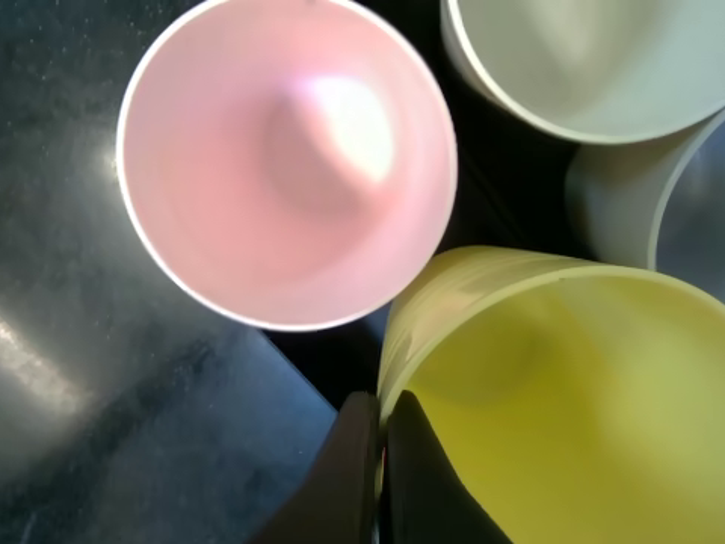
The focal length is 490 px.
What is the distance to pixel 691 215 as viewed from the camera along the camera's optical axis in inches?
7.15

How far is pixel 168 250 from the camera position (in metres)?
0.114

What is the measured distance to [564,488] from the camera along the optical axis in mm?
133

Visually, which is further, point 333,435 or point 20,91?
point 20,91

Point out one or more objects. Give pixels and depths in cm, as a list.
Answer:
- yellow cup (592,408): 14.2 cm
- pink cup (286,159): 17.5 cm

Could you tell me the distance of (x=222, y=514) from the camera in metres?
0.232

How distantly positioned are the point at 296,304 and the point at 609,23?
0.146 meters

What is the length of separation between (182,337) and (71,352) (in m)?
0.049

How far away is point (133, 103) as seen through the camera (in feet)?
0.342

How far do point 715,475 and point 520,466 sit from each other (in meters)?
0.047

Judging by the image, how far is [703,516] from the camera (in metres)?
0.111

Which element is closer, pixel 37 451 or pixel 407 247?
pixel 407 247

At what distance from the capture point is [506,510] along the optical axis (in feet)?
0.422

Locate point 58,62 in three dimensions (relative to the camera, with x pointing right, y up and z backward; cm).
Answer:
(-11.3, 7.8, -17.8)

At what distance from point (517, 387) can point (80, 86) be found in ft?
0.631

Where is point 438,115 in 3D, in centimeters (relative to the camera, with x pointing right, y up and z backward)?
(1.6, 3.3, -10.4)

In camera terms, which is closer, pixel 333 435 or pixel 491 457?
pixel 333 435

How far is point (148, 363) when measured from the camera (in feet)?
0.691
